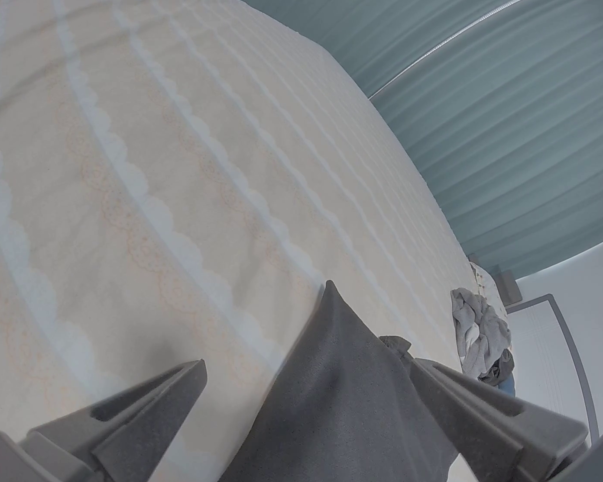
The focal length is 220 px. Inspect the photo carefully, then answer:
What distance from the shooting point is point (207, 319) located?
11.6 cm

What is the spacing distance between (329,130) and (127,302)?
1.276 ft

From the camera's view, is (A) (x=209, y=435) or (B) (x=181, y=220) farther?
(B) (x=181, y=220)

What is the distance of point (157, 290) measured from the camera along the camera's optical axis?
0.104m

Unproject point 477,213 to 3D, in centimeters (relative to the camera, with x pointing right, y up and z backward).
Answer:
(121.0, 20.6, -129.6)

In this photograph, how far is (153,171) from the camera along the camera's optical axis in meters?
0.129

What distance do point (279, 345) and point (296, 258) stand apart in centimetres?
7.2

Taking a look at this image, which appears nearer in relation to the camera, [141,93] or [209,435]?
[209,435]

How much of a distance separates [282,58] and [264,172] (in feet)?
1.279

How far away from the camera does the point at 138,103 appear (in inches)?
5.44

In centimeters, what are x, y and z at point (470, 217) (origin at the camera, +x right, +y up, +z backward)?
(117.9, 17.7, -133.6)

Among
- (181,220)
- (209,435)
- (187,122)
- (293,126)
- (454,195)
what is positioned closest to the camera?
(209,435)

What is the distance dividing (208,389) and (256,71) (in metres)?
0.388

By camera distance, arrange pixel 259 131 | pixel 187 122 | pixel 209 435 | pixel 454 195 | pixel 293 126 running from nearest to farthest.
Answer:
pixel 209 435, pixel 187 122, pixel 259 131, pixel 293 126, pixel 454 195

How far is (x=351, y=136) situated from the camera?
0.454m

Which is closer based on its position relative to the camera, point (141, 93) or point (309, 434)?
point (309, 434)

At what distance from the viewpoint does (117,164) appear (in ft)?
0.370

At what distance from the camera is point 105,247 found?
93mm

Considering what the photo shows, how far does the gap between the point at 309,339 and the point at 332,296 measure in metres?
0.043

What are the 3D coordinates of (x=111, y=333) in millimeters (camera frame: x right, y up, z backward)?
(-89, -41, -80)

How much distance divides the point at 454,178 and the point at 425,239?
110.9 cm

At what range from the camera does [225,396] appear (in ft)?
0.331

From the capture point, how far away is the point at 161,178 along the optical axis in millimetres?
131
